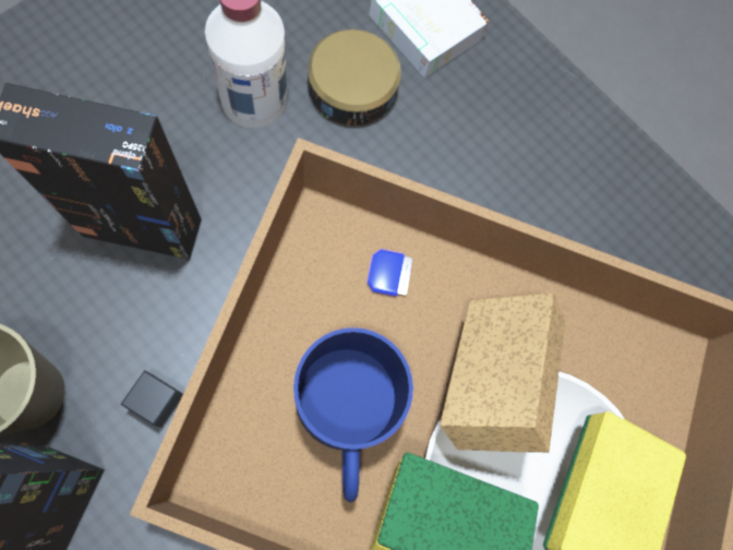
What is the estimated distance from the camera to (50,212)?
557mm

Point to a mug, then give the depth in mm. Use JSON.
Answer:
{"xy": [352, 395], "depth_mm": 531}

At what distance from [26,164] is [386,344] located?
26.7cm

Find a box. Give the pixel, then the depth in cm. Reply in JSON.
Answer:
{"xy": [506, 375], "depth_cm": 44.5}

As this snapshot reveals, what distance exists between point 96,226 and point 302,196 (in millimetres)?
173

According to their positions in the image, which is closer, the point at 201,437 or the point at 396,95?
the point at 201,437

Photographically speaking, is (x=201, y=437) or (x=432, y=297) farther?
(x=432, y=297)

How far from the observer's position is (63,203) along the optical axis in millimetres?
474

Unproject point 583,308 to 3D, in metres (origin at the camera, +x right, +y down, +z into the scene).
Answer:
(0.191, 0.029, 0.574)

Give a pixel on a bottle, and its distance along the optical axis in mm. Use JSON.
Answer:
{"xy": [249, 61], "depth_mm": 499}

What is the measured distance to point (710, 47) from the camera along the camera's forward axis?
169.2 centimetres

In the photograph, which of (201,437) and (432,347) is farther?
(432,347)

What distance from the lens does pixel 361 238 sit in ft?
1.88

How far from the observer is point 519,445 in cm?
43.3

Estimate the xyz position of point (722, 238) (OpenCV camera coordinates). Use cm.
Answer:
(33.3, -3.4, 60.8)

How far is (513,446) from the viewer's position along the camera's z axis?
43.6 centimetres

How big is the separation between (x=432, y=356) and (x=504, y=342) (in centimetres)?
9.6

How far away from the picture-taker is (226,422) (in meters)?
0.52

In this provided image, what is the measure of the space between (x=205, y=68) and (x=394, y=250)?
9.82 inches

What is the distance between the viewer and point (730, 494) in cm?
47.0
